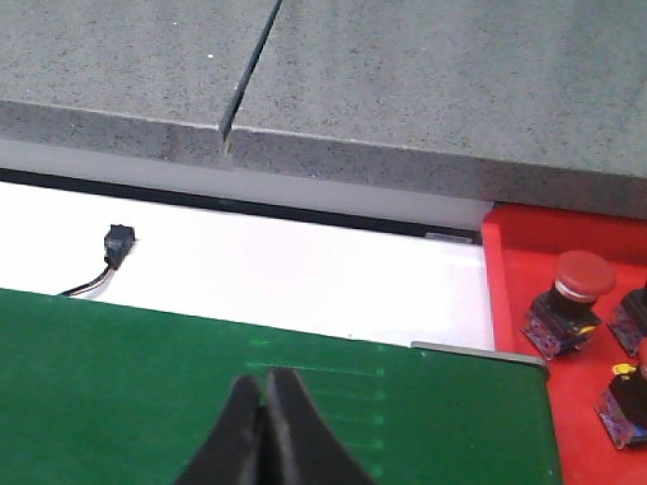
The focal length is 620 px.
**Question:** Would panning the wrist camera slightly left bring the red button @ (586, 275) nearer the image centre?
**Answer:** no

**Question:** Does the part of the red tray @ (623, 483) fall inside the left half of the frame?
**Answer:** no

